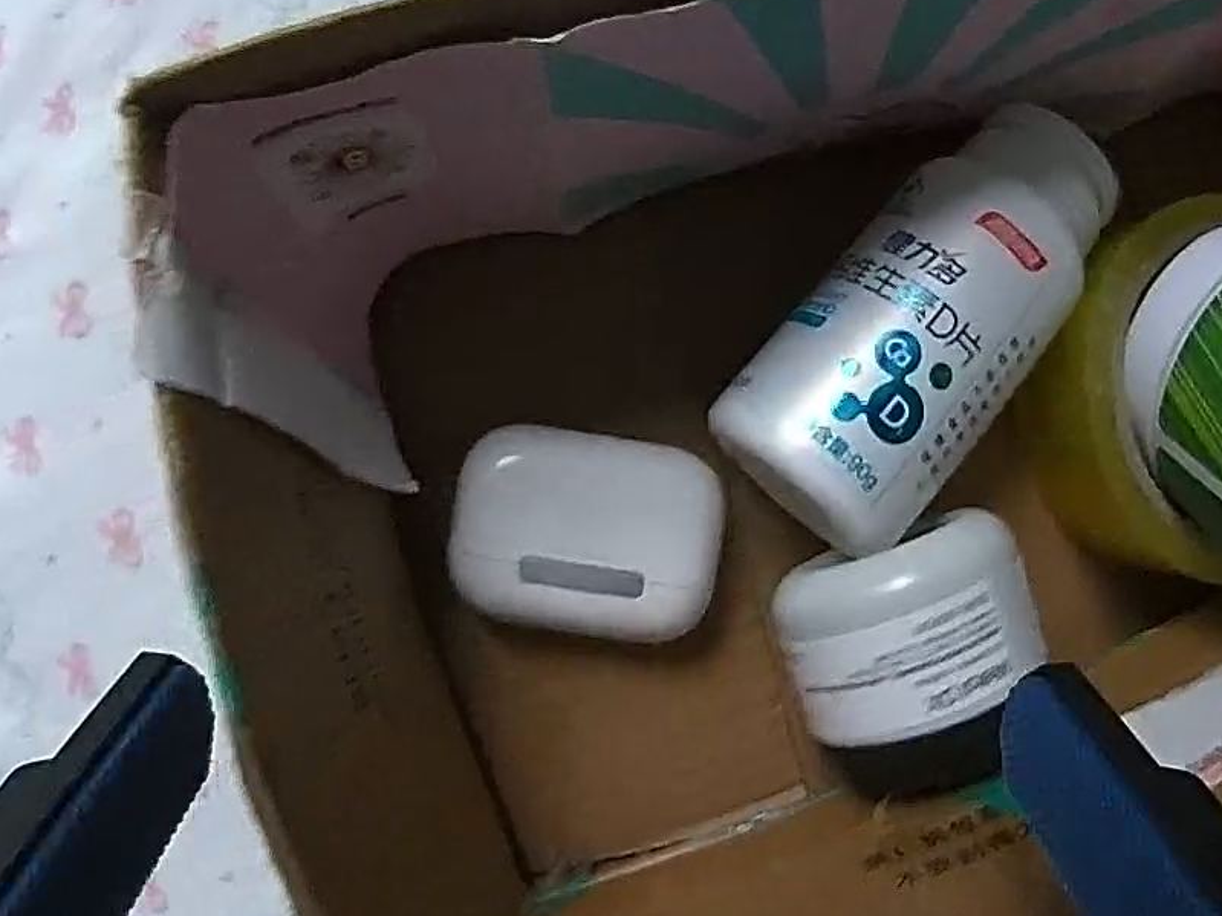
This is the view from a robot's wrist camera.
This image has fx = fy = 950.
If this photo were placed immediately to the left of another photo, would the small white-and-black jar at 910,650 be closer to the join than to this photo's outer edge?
yes
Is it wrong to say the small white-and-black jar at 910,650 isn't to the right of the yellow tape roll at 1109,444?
no
